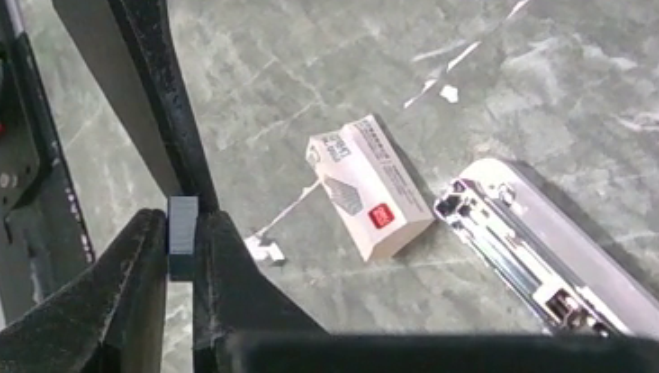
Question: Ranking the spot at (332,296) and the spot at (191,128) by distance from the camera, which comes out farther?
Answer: The spot at (332,296)

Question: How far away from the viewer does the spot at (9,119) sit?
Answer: 53.9 cm

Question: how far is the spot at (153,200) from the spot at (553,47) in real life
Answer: 24.2 cm

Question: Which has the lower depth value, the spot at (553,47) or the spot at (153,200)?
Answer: The spot at (553,47)

